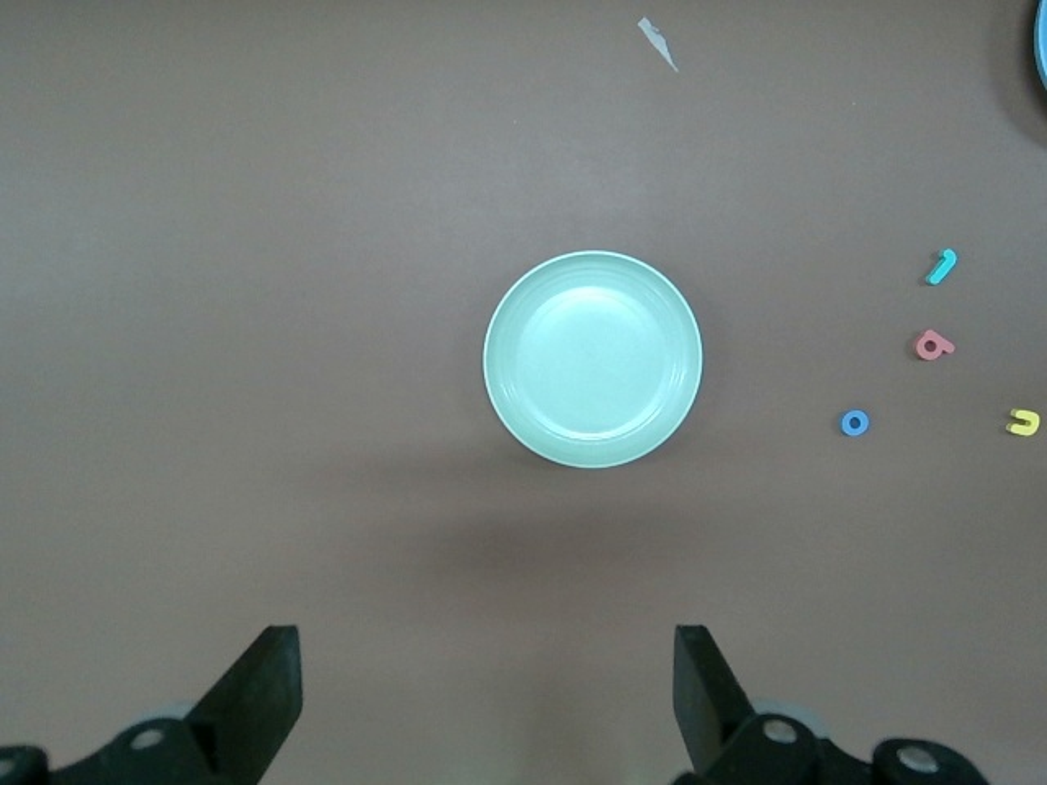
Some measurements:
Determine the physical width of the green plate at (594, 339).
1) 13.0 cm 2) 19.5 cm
2

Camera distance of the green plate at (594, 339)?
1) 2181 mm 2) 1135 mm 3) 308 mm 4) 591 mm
4

